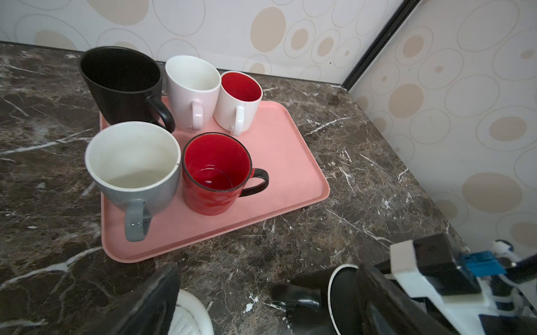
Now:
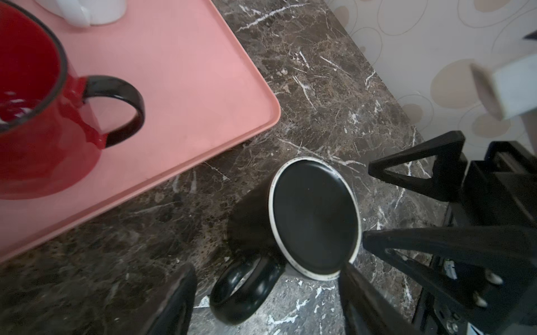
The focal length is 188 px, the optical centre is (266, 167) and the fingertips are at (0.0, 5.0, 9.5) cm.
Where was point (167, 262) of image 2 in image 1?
[256, 270]
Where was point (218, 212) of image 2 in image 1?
[285, 249]
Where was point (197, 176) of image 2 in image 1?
[275, 222]
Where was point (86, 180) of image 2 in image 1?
[226, 212]
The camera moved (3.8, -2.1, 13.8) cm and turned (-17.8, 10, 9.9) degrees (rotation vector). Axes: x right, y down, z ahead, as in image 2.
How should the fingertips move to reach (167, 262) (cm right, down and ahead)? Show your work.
In image 1: (256, 270)
Lens distortion: small
Corrected for the turn = (256, 270) rotated by (17.8, -10, -9.9) degrees = (237, 207)
Disparity in x = 237 - 167 = 70 px
Pixels from centre = 237 - 266 = -29 px
Depth = (focal length * move right - pixels from centre * move ahead) / disparity = (188 * 3.8 - (-29) * 13.8) / 70 = (714.4 - (-400.2)) / 70 = 1114.6 / 70 = 15.9 cm
Right of the camera ~ -8.3 cm
Down from the camera ~ 7.6 cm
From the fingertips = (right, down, depth) - fingertips = (-8.3, 7.6, 15.9) - (0.0, 5.0, 9.5) = (-8.3, 2.6, 6.4) cm
Between the fingers? no
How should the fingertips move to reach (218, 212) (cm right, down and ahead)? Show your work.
In image 1: (285, 249)
Lens distortion: small
Corrected for the turn = (285, 249) rotated by (17.8, -10, -9.9) degrees = (260, 185)
Disparity in x = 260 - 218 = 42 px
Pixels from centre = 260 - 266 = -6 px
Depth = (focal length * move right - pixels from centre * move ahead) / disparity = (188 * 3.8 - (-6) * 13.8) / 42 = (714.4 - (-82.8)) / 42 = 797.2 / 42 = 19.0 cm
Right of the camera ~ -4.8 cm
Down from the camera ~ 4.3 cm
From the fingertips = (right, down, depth) - fingertips = (-4.8, 4.3, 19.0) - (0.0, 5.0, 9.5) = (-4.8, -0.7, 9.5) cm
Between the fingers? no
